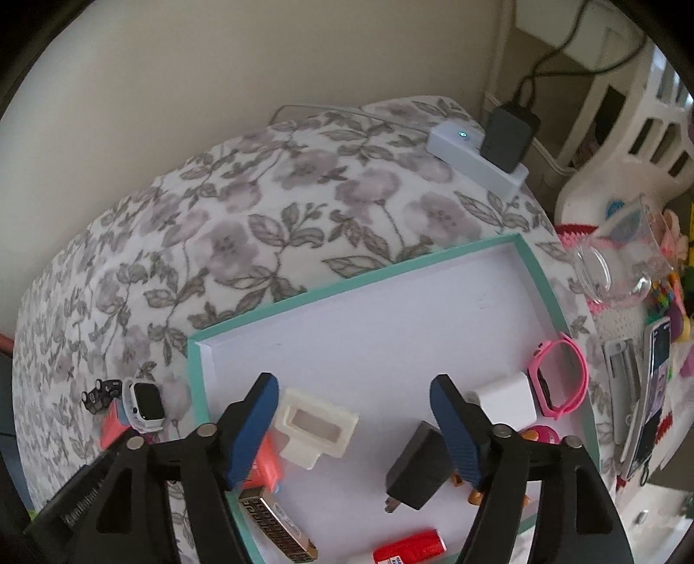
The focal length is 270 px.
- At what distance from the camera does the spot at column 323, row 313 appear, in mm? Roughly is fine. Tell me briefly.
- The depth is 212 millimeters.
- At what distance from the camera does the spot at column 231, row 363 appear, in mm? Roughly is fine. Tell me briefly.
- The depth is 206 millimeters.
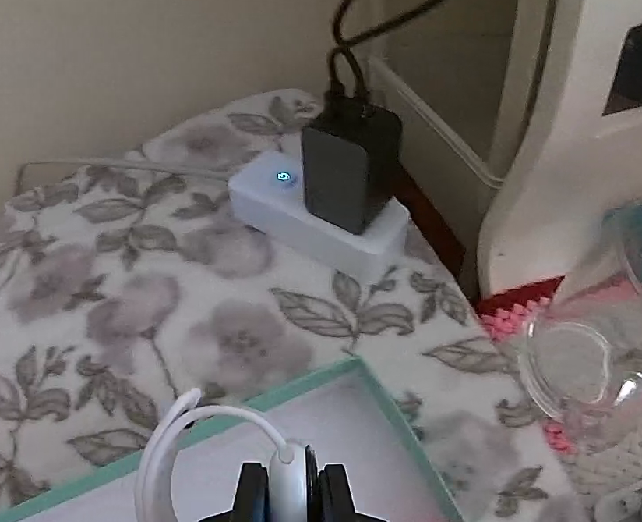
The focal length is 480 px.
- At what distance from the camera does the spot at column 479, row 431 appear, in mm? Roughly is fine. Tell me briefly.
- The depth is 236 millimeters.
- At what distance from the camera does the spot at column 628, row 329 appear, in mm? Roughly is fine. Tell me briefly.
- The depth is 178 millimeters.
